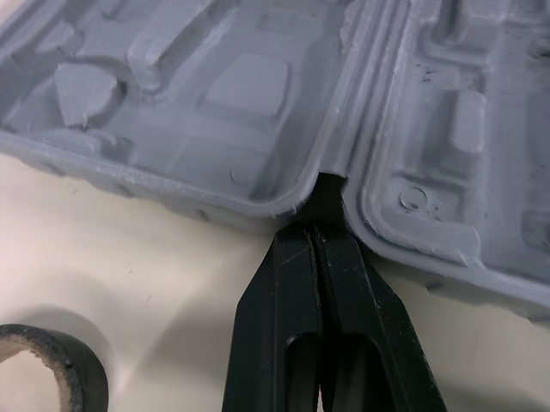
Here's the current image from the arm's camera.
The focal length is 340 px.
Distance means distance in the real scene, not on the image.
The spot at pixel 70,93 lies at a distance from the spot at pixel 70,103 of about 0.4 centimetres.
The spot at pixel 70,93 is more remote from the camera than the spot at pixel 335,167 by 2.8 centimetres.
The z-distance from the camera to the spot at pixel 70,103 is 11.1 centimetres.
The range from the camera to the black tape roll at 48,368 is 8.8 centimetres.
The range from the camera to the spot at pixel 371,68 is 9.8 centimetres.
